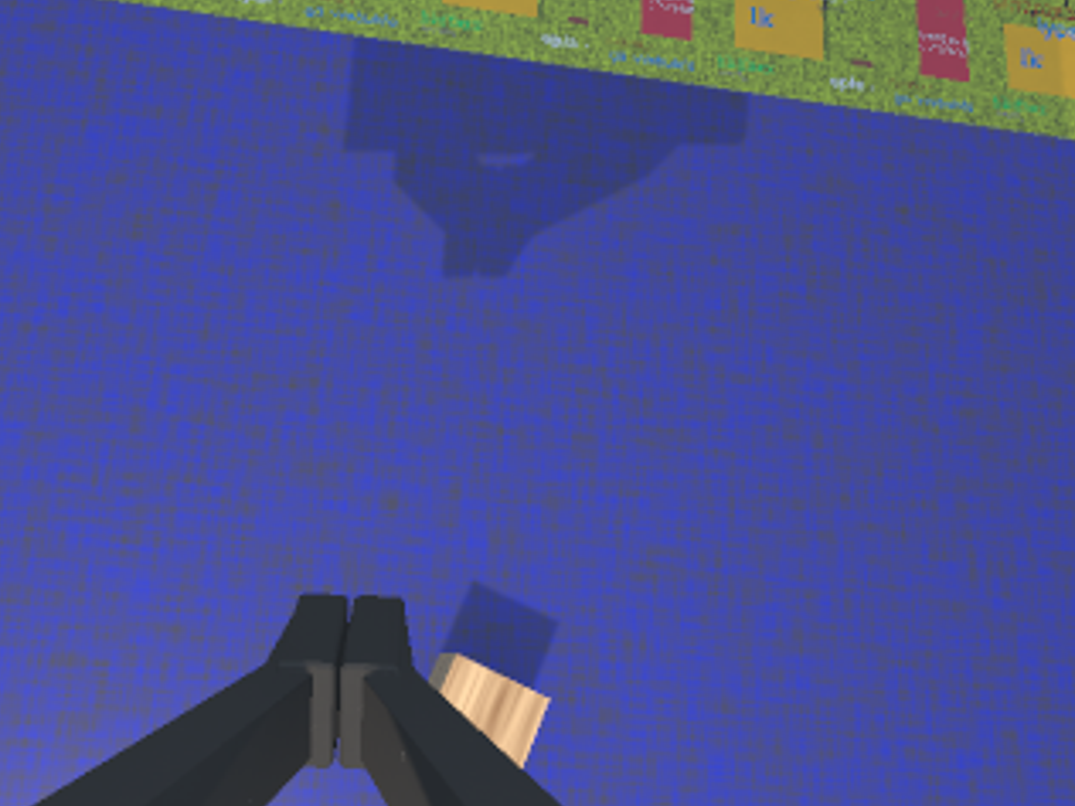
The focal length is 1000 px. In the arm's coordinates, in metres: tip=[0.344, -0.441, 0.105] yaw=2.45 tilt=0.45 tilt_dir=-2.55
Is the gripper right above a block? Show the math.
Block: pixel (491, 702)
Spot straight below the gripper: (317, 638)
Error right in the image ≈ 0.045 m
Error up in the image ≈ -0.015 m
Image right, in the arm's axes = (cos(yaw), sin(yaw)) = (cos(2.45), sin(2.45)) = (-0.770, 0.638)
Image up, in the arm's axes = (-sin(yaw), cos(yaw)) = (-0.638, -0.770)
Move = error right · image right + error up · image up = 0.045 · (-0.770, 0.638) + (-0.015) · (-0.638, -0.770) = (-0.025, 0.040) m
Goal = tip + move = (0.344, -0.441) + (-0.025, 0.040) = (0.319, -0.401) m
Distance to move = √((-0.025)² + 0.040²) = 0.047 m
Lined up (within 0.02 m)? 0.047 ≥ 0.02, so no
